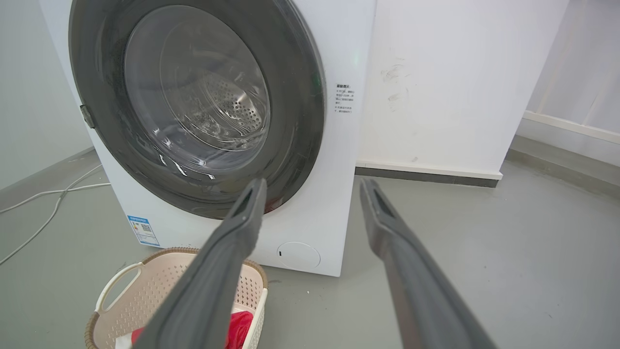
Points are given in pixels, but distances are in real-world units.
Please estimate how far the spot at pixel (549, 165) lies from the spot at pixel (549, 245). Roughly 70.2 cm
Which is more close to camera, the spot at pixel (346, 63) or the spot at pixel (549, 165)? The spot at pixel (346, 63)
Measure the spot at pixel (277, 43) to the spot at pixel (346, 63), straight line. Roughly 11.0 cm
